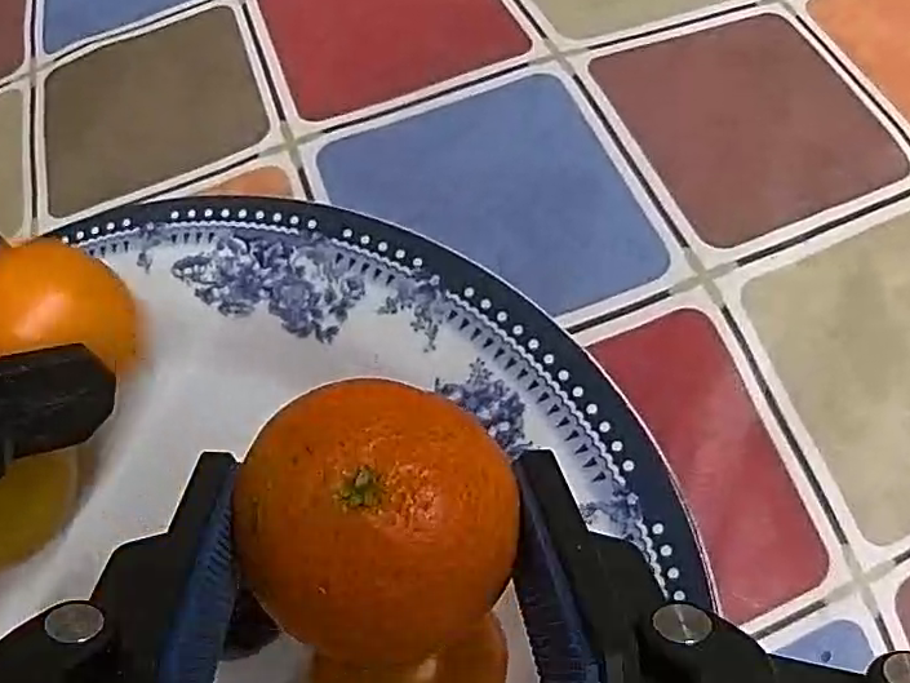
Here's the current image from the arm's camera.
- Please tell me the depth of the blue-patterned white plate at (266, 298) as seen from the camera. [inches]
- 6.8 in
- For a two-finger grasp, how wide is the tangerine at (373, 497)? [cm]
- 3.8 cm
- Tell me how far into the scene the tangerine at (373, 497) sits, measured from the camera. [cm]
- 9.4 cm
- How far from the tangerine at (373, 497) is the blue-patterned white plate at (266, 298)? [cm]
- 8.4 cm
